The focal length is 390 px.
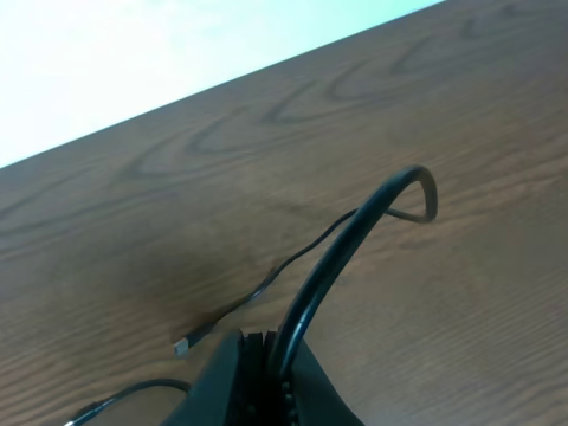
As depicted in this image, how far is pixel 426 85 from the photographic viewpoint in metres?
0.541

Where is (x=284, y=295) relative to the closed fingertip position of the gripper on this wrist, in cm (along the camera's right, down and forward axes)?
(0.6, 4.8, 28.9)

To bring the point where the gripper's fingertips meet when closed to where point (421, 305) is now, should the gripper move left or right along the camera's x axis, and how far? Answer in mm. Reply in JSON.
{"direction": "right", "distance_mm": 137}

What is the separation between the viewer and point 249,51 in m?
0.549

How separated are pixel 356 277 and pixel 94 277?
27.8 cm

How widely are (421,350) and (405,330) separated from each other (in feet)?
0.071

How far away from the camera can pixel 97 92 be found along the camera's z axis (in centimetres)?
48.5

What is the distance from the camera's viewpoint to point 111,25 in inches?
17.11

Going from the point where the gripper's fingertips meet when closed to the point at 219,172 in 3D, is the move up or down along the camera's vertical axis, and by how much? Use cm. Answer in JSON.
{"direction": "up", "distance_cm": 8.4}

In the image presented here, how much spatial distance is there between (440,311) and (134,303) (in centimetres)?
30.1

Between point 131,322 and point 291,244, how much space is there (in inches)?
7.14

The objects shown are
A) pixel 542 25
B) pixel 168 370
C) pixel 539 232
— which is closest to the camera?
pixel 168 370

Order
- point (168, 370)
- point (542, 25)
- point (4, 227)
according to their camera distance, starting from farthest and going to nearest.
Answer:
1. point (542, 25)
2. point (4, 227)
3. point (168, 370)

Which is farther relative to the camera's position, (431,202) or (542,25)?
(542,25)

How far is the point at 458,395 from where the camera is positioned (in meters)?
0.329

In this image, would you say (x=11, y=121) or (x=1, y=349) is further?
(x=11, y=121)

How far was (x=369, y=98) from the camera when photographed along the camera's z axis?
20.97 inches

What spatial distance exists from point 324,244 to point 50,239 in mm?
316

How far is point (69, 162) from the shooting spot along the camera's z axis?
1.630 ft

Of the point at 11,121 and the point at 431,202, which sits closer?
the point at 431,202

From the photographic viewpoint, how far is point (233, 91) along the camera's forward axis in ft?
1.821

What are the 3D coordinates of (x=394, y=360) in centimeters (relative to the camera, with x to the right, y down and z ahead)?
(9.8, 13.2, 34.7)

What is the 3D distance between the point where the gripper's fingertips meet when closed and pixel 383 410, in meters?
0.280

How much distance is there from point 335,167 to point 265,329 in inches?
8.34

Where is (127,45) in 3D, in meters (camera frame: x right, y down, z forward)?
(-0.193, -0.206, 0.460)

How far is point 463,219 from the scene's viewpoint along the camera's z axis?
423mm

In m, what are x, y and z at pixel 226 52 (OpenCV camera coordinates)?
(-0.081, -0.224, 0.533)
